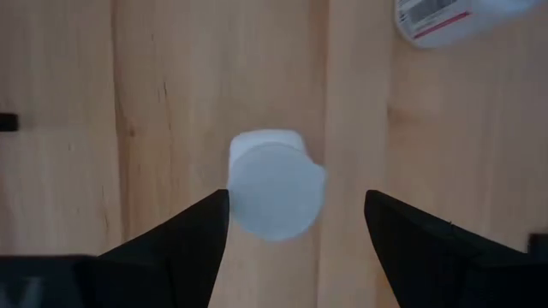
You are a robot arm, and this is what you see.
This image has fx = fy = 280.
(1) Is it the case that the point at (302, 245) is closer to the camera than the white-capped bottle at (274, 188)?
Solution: no
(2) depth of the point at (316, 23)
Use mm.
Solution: 186
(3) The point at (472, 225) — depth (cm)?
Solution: 22.0
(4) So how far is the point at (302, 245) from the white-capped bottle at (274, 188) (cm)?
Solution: 11.0
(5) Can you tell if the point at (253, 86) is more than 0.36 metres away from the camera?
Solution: no
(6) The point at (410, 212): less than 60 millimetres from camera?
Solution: no
